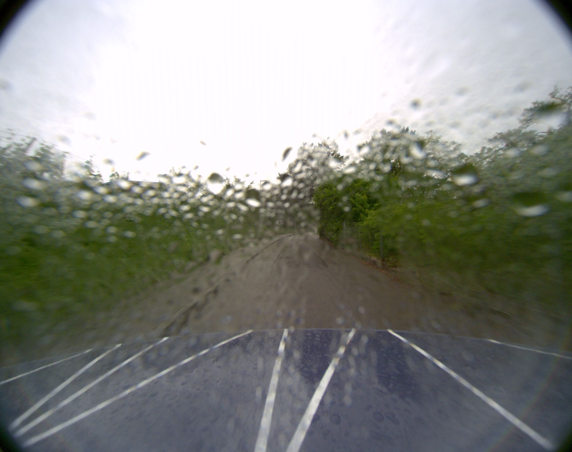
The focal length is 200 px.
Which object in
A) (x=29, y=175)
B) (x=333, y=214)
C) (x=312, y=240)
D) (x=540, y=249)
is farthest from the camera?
(x=312, y=240)

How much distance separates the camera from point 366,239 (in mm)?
7993

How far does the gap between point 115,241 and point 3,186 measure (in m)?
2.49

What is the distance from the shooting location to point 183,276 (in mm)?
5957

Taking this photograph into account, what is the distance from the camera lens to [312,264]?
8.50 meters

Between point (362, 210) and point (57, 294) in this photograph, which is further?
point (362, 210)

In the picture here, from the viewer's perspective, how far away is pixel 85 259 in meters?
4.37

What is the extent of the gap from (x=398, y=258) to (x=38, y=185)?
35.7 ft

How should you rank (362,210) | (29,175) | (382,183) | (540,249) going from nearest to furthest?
(540,249) < (29,175) < (362,210) < (382,183)

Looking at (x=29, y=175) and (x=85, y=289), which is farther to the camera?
(x=29, y=175)

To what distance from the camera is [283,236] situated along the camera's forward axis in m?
29.5

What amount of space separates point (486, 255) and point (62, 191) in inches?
417

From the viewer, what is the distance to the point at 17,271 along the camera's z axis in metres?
3.40

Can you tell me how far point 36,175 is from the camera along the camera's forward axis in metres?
5.64

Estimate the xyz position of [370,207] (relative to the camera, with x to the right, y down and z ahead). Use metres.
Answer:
(4.65, -1.15, 11.17)

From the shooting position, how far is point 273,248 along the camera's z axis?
1479 cm

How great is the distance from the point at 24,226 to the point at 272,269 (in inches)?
250

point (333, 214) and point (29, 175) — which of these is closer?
point (29, 175)

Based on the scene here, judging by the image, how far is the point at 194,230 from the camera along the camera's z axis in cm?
998

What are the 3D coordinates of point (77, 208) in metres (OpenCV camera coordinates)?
(-6.05, -0.57, 5.78)

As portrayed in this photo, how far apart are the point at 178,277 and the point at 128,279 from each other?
166 cm

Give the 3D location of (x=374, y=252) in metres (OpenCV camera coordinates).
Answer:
(3.18, 0.88, 7.28)

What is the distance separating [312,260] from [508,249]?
6754 mm
